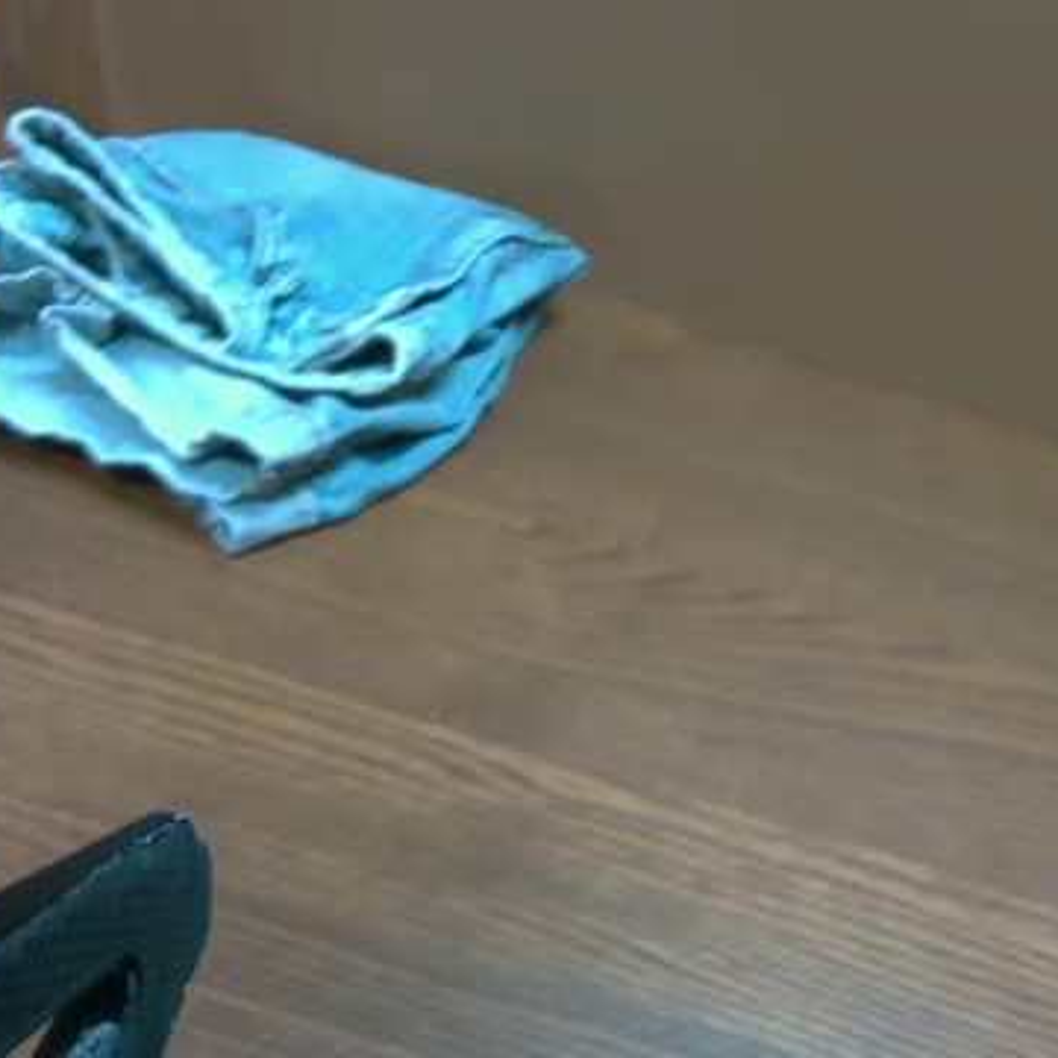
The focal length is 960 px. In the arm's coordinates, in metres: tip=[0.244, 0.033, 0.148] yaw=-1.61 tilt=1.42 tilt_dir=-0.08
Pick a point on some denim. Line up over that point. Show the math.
Denim: pixel (248, 318)
Where the gripper would land: below the picture
Offset right in the picture ≈ -0.155 m
Offset up in the picture ≈ 0.334 m
Picture right, in the arm's axes = (cos(yaw), sin(yaw)) = (cos(-1.61), sin(-1.61)) = (-0.039, -0.999)
Picture up, in the arm's axes = (-sin(yaw), cos(yaw)) = (0.999, -0.039)
Move = offset right · picture right + offset up · picture up = -0.155 · (-0.039, -0.999) + 0.334 · (0.999, -0.039) = (0.340, 0.142) m
New position = tip + move = (0.244, 0.033) + (0.340, 0.142) = (0.584, 0.175) m
Distance to move = √(0.340² + 0.142²) = 0.368 m
Lined up to begin with (within 0.02 m)? 0.368 ≥ 0.02, so no
